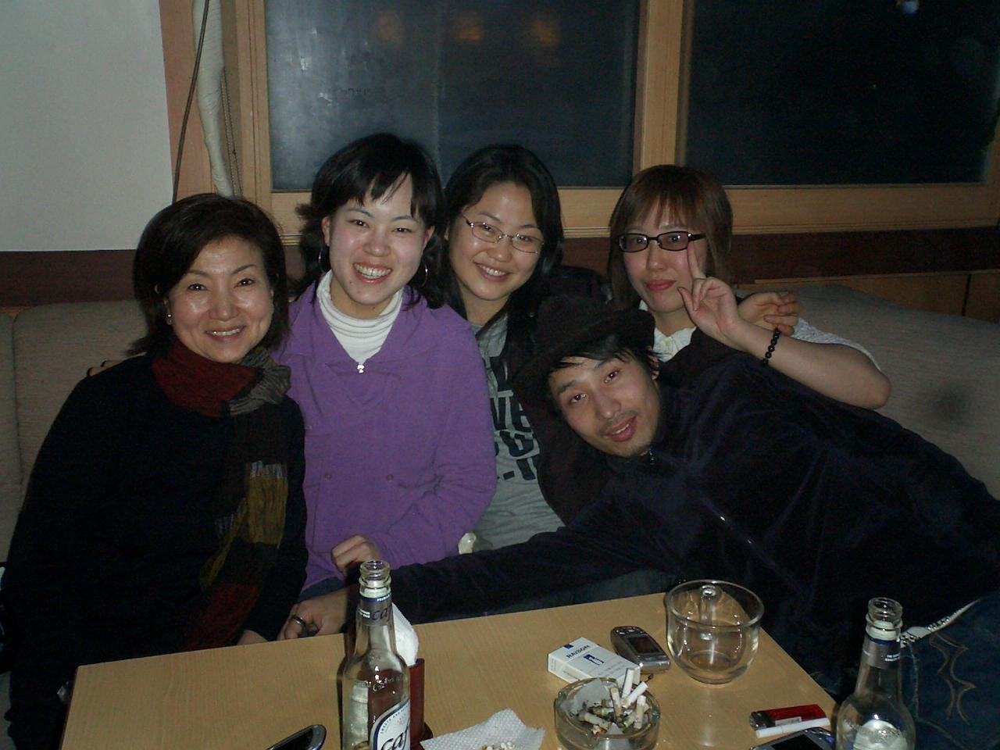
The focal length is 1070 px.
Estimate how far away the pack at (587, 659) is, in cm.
120.5
